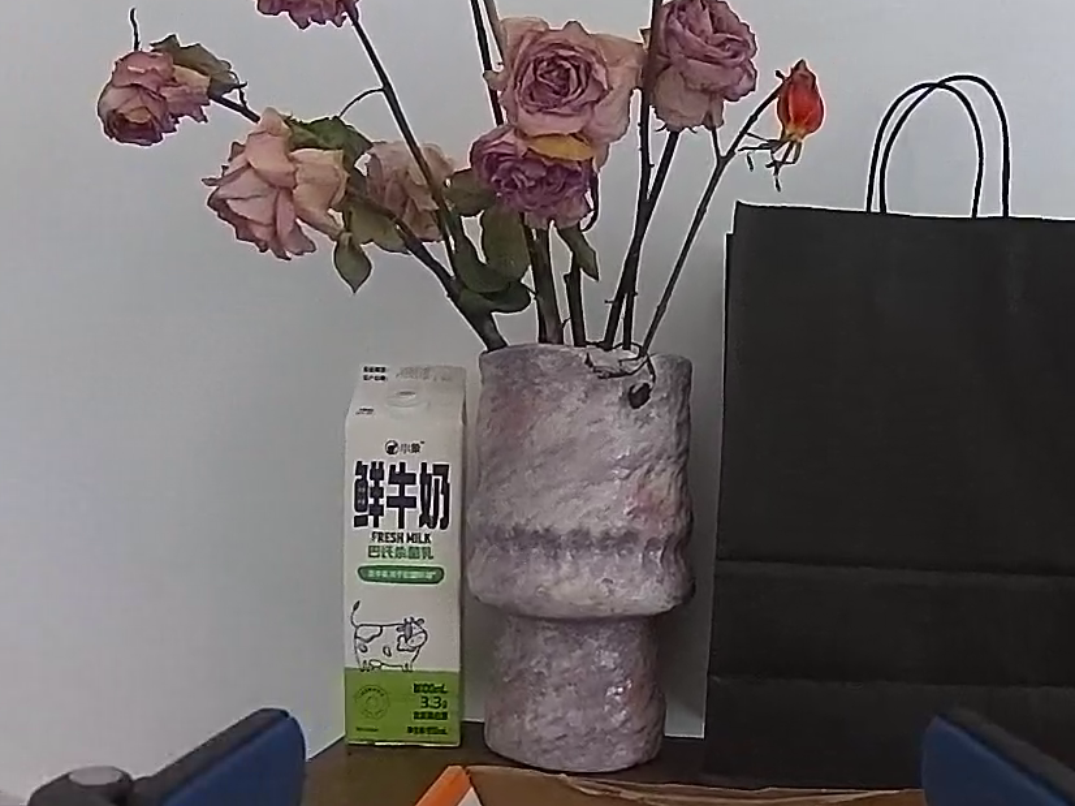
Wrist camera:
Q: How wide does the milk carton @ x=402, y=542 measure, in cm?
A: That'd be about 7.0 cm.
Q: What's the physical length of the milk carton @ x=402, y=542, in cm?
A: About 22.8 cm, I think.
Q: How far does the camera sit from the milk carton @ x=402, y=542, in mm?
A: That's 562 mm.
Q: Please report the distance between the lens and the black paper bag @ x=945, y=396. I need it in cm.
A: Approximately 50.5 cm.
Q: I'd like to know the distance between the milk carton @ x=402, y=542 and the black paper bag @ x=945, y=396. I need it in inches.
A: Looks like 12.6 in.
